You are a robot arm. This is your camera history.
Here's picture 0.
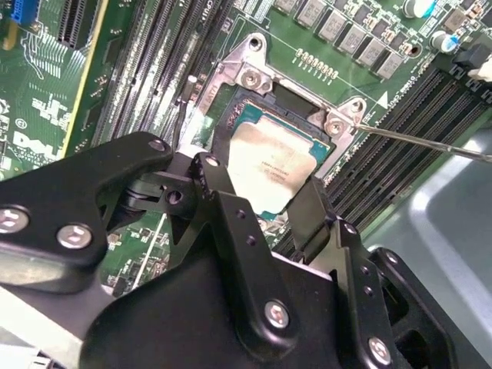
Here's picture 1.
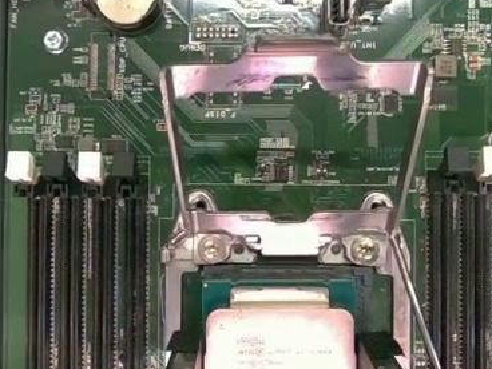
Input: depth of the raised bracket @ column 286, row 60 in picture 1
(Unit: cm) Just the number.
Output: 16.4
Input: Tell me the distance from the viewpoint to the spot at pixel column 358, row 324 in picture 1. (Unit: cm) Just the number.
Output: 16.4
